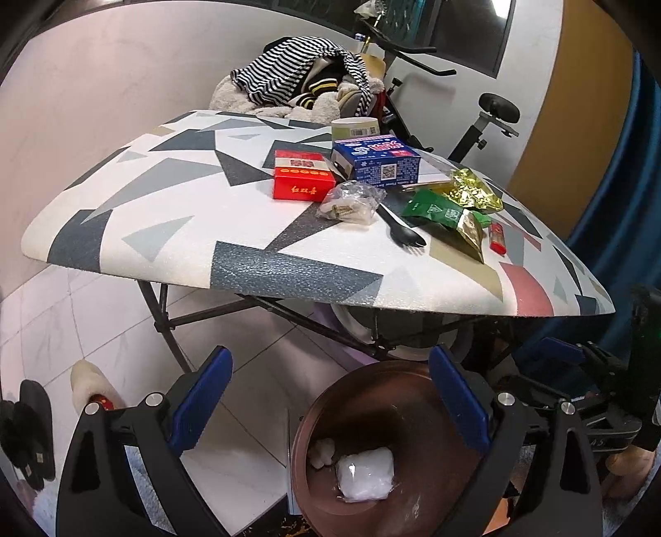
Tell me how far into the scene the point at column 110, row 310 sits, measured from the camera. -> 58 cm from the camera.
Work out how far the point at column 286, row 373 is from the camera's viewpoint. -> Around 61 cm.
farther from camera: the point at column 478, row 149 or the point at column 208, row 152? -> The point at column 478, row 149 is deeper.
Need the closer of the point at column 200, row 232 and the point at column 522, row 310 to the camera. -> The point at column 200, row 232.
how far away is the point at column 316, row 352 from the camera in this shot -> It's roughly 68 cm from the lens.
